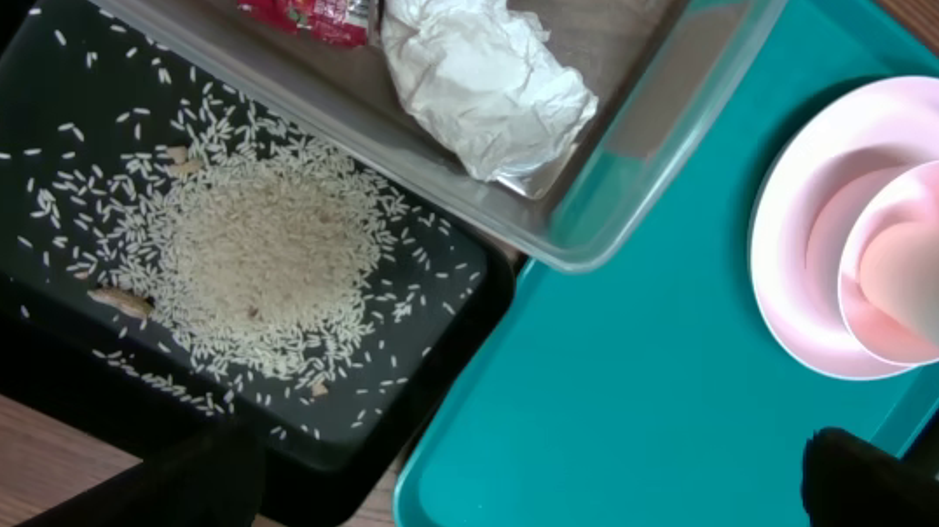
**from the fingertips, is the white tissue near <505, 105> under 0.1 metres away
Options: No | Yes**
No

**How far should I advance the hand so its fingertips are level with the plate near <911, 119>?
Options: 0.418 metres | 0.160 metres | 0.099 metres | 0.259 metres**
0.259 metres

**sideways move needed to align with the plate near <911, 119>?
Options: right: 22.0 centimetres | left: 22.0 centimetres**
right: 22.0 centimetres

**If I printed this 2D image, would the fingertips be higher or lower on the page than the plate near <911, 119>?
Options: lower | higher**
lower

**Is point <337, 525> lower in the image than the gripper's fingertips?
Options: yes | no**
yes

